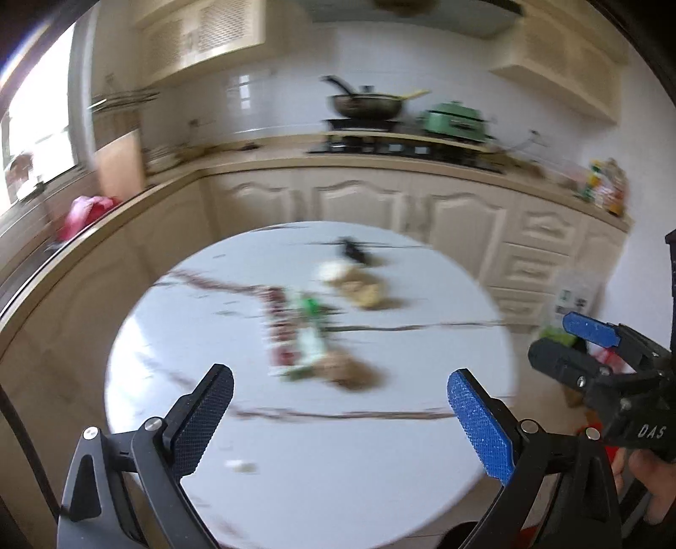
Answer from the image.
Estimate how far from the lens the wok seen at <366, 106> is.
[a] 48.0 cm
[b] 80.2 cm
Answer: [b] 80.2 cm
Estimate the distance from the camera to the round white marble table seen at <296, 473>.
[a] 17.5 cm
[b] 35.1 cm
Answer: [a] 17.5 cm
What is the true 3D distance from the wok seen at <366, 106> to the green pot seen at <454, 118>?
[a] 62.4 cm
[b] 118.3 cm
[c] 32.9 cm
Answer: [c] 32.9 cm
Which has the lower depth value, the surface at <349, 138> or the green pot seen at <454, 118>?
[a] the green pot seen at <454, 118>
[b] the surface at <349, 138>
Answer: [a] the green pot seen at <454, 118>
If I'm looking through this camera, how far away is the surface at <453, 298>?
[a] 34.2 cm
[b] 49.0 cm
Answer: [a] 34.2 cm
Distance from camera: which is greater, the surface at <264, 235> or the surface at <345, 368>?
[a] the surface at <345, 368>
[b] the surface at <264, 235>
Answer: [b] the surface at <264, 235>
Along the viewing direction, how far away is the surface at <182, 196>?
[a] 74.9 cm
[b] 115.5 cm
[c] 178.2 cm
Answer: [a] 74.9 cm
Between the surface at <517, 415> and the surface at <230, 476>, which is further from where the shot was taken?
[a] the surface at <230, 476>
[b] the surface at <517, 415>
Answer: [b] the surface at <517, 415>
